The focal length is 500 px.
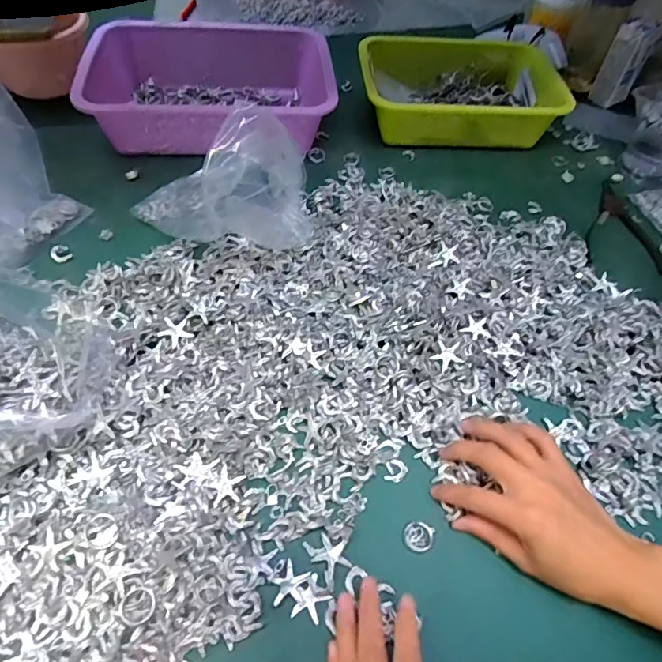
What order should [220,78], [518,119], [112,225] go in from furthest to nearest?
1. [220,78]
2. [518,119]
3. [112,225]

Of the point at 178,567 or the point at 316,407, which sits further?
the point at 316,407

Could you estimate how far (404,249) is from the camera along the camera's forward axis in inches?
21.06

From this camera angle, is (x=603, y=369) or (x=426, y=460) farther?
(x=603, y=369)

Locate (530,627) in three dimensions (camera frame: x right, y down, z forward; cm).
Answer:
(13.1, 19.6, 33.1)

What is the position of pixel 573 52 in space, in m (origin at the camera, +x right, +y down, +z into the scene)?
(0.382, -0.440, 0.792)

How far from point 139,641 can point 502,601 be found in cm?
23.6

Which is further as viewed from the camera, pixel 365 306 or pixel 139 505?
pixel 365 306

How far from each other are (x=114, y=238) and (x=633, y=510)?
0.541 meters

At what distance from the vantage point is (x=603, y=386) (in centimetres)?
44.2

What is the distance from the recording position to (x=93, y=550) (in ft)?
1.099

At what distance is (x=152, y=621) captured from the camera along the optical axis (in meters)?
0.313

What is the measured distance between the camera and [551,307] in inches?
19.28

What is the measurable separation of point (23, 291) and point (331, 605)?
1.273ft

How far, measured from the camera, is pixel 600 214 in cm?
61.9

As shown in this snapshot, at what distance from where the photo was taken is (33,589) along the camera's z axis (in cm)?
31.9

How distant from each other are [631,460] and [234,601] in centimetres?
32.4

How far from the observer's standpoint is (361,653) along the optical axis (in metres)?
0.296

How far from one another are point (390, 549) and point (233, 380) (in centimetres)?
17.7

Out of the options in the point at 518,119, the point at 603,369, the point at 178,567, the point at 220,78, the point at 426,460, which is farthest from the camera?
the point at 220,78

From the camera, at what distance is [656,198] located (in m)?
0.631

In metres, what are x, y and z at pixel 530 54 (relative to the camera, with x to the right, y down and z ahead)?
(0.280, -0.388, 0.704)

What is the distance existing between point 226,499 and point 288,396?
3.87 inches
